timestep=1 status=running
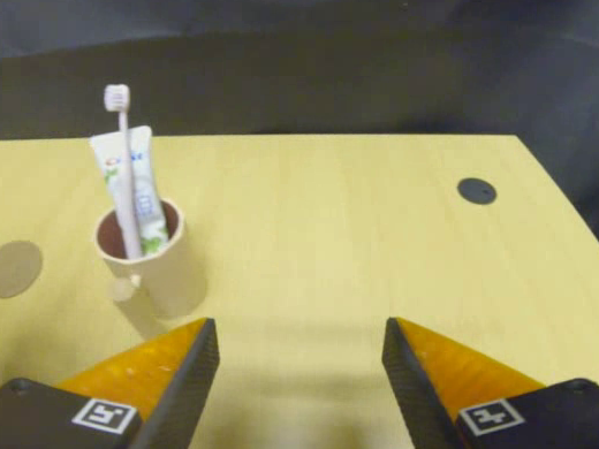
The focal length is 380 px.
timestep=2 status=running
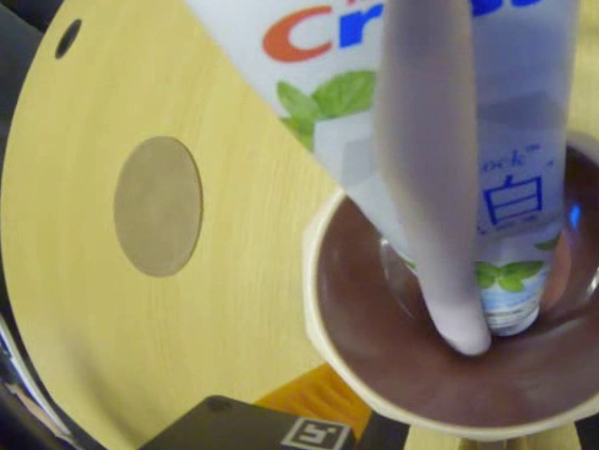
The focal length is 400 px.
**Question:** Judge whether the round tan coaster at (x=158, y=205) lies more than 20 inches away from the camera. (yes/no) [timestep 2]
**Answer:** No

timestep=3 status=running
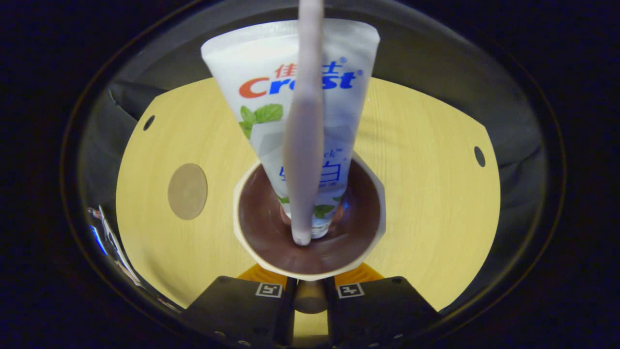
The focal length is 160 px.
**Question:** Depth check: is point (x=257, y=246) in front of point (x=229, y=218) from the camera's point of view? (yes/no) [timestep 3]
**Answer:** Yes

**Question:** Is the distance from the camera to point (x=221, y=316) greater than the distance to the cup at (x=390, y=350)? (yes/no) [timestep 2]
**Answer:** Yes

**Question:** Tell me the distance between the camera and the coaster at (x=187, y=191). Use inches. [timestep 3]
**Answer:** I'd estimate 7.0 inches.

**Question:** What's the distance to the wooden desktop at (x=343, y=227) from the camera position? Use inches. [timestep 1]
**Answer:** Approximately 16.6 inches.

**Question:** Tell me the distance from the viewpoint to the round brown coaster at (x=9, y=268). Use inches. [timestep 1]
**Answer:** The round brown coaster at (x=9, y=268) sits about 13.5 inches away.

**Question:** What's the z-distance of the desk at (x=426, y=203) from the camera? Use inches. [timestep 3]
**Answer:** 6.9 inches or so.

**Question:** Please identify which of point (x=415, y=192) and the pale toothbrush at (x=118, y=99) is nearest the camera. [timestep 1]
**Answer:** The pale toothbrush at (x=118, y=99) is the nearer one.

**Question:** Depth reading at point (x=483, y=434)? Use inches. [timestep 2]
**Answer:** The depth is 2.7 inches.

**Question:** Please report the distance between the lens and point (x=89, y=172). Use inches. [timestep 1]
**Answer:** The depth is 19.6 inches.

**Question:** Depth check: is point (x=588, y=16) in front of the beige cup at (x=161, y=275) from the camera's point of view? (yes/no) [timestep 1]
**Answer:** No

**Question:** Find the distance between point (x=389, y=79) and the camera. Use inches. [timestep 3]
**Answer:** Maybe 9.5 inches.

